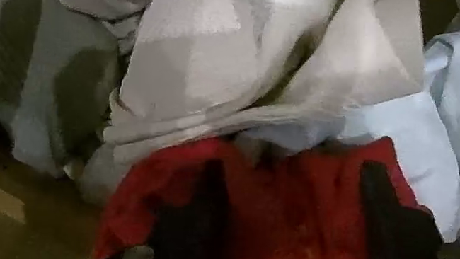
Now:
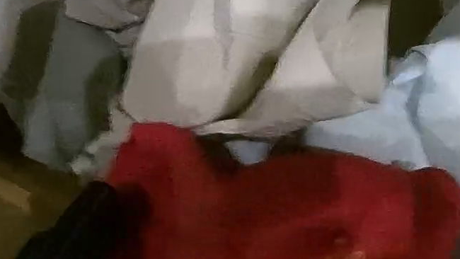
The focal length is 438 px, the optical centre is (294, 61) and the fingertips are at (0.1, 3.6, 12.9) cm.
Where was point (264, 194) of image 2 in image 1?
[302, 187]
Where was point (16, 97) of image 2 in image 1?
[3, 96]
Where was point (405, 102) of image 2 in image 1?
[430, 93]
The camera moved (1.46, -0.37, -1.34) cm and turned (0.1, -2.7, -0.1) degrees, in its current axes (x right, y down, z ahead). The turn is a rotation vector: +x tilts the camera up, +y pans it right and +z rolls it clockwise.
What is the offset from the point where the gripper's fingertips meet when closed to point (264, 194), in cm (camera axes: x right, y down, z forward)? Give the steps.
Match in image 1: (302, 187)
Lens distortion: small
Corrected for the turn = (302, 187) rotated by (-0.1, 2.7, 0.1) degrees = (322, 188)
Parallax in x = 322 - 264 = 58 px
Pixels from centre = 322 - 294 = 28 px
Depth = (focal length * move right - pixels from centre * move ahead) / parallax = (438 * 1.46 - 28 * (-1.34)) / 58 = (639.48 - (-37.52)) / 58 = 677 / 58 = 11.7 cm
Right of the camera = (x - centre x) * depth / focal length = (264 - 294) * 11.7 / 438 = -0.8 cm
Down from the camera = (y - centre y) * depth / focal length = (194 - 61) * 11.7 / 438 = 3.6 cm
Offset = (right, down, depth) - fingertips = (-0.8, 3.6, 11.7) - (0.1, 3.6, 12.9) = (-0.9, 0.0, -1.2) cm
Would the fingertips close on that exact spot? yes
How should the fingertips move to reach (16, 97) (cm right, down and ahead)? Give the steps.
Match in image 1: (3, 96)
Lens distortion: significant, but it mostly cancels in the depth
Corrected for the turn = (3, 96) rotated by (-0.1, 2.7, 0.1) degrees = (32, 95)
Parallax in x = 32 - 16 = 16 px
Pixels from centre = 32 - 294 = -262 px
Depth = (focal length * move right - pixels from centre * move ahead) / parallax = (438 * 1.46 - (-262) * (-1.34)) / 16 = (639.48 - 351.08) / 16 = 288.4 / 16 = 18.0 cm
Right of the camera ≈ -13.4 cm
Down from the camera ≈ 1.7 cm
Offset = (right, down, depth) - fingertips = (-13.4, 1.7, 18.0) - (0.1, 3.6, 12.9) = (-13.5, -1.9, 5.1) cm
Would the fingertips close on that exact spot? no
